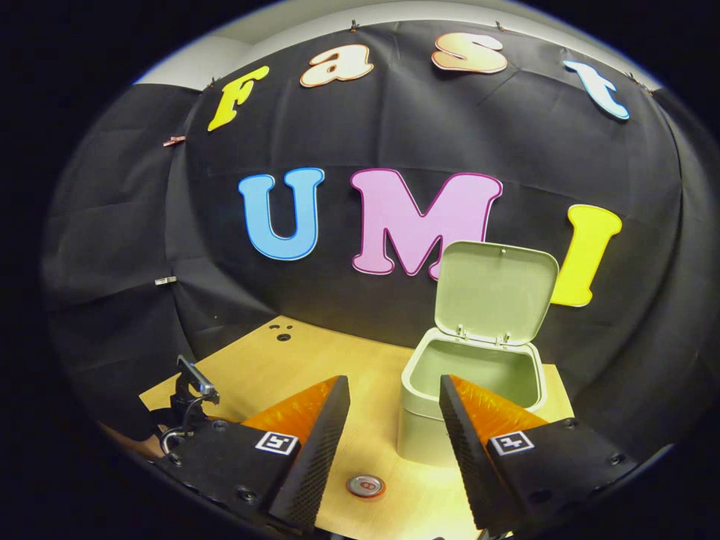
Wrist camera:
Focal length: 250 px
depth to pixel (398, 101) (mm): 425
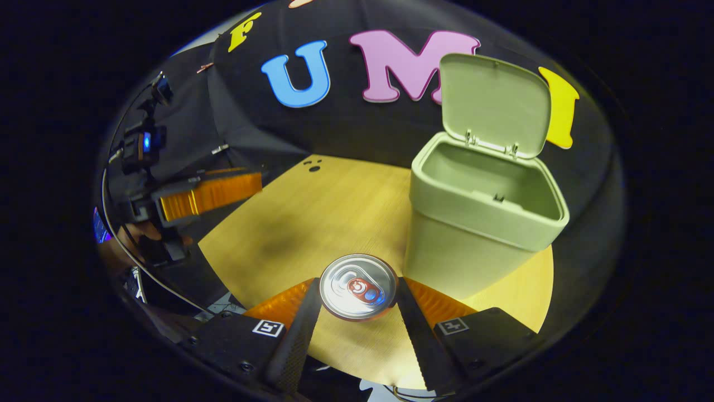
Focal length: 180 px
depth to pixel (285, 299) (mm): 102
